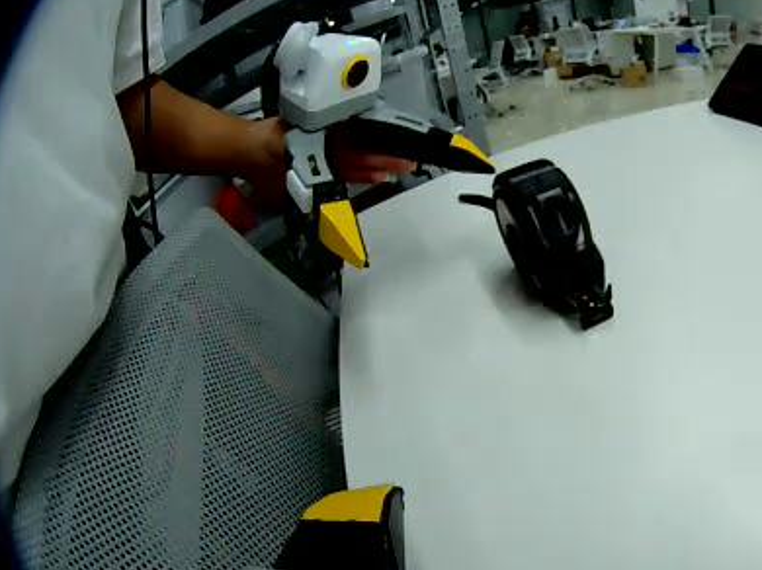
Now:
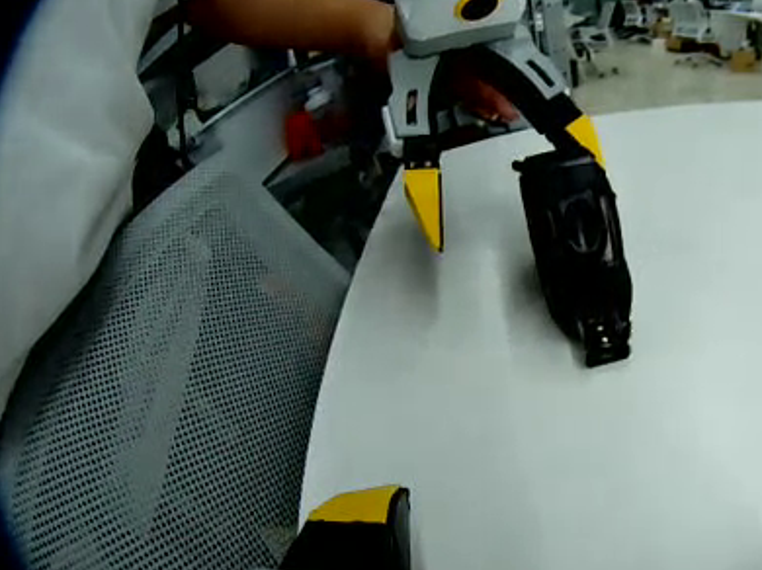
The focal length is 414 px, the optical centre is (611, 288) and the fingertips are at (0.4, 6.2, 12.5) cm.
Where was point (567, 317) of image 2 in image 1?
[556, 295]
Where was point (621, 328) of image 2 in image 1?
[603, 293]
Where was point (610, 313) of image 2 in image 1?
[590, 287]
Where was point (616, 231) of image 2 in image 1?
[584, 219]
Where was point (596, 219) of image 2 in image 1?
[570, 209]
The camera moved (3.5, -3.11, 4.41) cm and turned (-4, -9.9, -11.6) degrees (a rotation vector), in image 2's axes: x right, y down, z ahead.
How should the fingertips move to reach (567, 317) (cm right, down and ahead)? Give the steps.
Same point in image 1: (556, 295)
Lens distortion: small
Corrected for the turn = (556, 295) rotated by (4, 9.9, 11.6) degrees = (630, 262)
Shift in x = 630 − 567 = 63 px
Pixels from centre = 630 − 611 = 19 px
Depth = (focal length × move right − pixels from centre × move ahead) / shift = (414 × 3.5 − 19 × 4.41) / 63 = (1449 − 83.79) / 63 = 1365.21 / 63 = 21.7 cm
Right of the camera = (x − centre x) × depth / focal length = (567 − 611) × 21.7 / 414 = -2.3 cm
Down from the camera = (y − centre y) × depth / focal length = (317 − 288) × 21.7 / 414 = 1.5 cm
Offset = (right, down, depth) − fingertips = (-2.3, 1.5, 21.7) − (0.4, 6.2, 12.5) = (-2.7, -4.7, 9.2) cm
Would closing now pinch that exact spot? no
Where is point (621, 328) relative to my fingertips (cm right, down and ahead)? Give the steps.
Same point in image 1: (603, 293)
Lens distortion: small
Corrected for the turn = (603, 293) rotated by (4, 9.9, 11.6) degrees = (677, 270)
Shift in y = 270 − 328 = -58 px
Pixels from centre = 270 − 288 = -18 px
Depth = (focal length × move down − pixels from centre × move ahead) / shift = (414 × (-3.11) − (-18) × 4.41) / (-58) = (-1287.54 − (-79.38)) / (-58) = -1208.16 / (-58) = 20.8 cm
Right of the camera = (x − centre x) × depth / focal length = (621 − 611) × 20.8 / 414 = 0.5 cm
Down from the camera = (y − centre y) × depth / focal length = (328 − 288) × 20.8 / 414 = 2.0 cm
Offset = (right, down, depth) − fingertips = (0.5, 2.0, 20.8) − (0.4, 6.2, 12.5) = (0.1, -4.2, 8.3) cm
Would closing now pinch that exact spot? no
